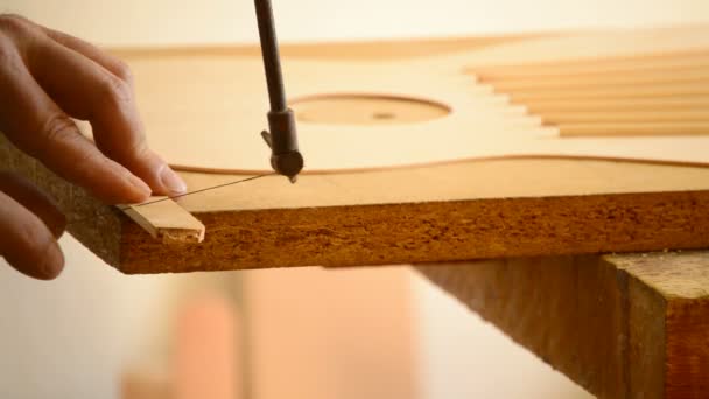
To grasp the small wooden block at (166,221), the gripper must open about 0.02 m.
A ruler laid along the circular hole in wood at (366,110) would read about 0.10 m.
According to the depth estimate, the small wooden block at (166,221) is 0.73 m from the camera.
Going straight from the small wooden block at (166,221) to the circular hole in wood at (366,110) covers 0.32 m.
